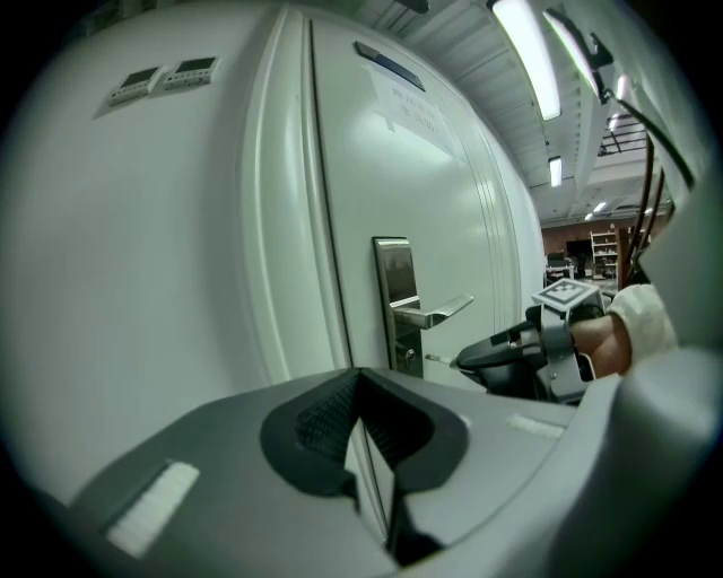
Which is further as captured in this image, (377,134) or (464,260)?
(464,260)

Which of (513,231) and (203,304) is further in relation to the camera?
(513,231)

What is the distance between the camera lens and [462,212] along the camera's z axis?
1.302ft

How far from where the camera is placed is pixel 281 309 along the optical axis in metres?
0.164

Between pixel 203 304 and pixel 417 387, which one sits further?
pixel 203 304

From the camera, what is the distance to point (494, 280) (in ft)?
1.675

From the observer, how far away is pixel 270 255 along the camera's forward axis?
158mm

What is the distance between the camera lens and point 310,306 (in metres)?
0.188

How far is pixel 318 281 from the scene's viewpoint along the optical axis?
19.7 cm

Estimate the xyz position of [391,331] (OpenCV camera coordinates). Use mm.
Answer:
(47, 65, 248)

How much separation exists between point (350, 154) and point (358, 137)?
0.161 ft

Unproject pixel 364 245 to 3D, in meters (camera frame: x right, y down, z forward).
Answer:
(0.006, -0.060, 0.234)

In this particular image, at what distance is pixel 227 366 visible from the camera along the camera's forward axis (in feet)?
0.474

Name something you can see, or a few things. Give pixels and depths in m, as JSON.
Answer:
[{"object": "lock", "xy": [409, 362], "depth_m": 0.264}, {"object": "key", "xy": [441, 362], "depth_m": 0.329}]

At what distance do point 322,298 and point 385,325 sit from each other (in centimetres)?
10.6

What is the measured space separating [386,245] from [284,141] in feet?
0.651

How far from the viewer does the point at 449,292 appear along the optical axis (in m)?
0.344

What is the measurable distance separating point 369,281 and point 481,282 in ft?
1.331
